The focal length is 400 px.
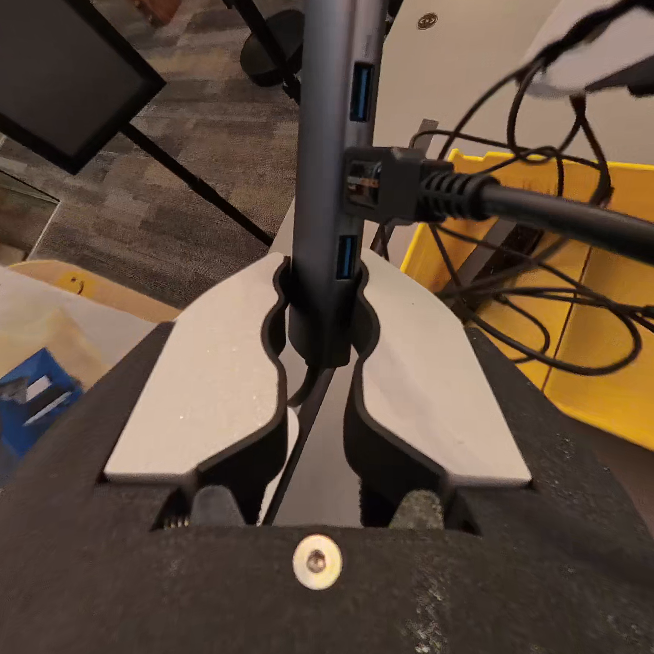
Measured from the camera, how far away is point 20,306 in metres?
0.264

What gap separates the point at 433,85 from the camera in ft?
1.798

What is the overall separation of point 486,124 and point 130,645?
1.927ft

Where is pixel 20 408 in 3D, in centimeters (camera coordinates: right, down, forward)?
(-21.0, 5.3, 27.9)

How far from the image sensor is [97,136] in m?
0.688

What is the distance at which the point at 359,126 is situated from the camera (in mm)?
93

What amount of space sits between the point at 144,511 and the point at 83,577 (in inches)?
0.43

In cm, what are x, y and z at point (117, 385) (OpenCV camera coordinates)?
(-4.1, 1.1, 7.9)

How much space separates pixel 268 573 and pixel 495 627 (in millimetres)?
26

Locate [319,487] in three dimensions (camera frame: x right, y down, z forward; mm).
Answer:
(-9, 176, 477)

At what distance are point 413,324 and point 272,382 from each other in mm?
37

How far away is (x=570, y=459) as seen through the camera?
7.0 centimetres

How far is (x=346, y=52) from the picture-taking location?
0.086m

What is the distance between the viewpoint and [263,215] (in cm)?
158.6

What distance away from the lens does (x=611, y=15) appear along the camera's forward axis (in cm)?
21.0

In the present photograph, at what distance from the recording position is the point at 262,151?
167.7cm
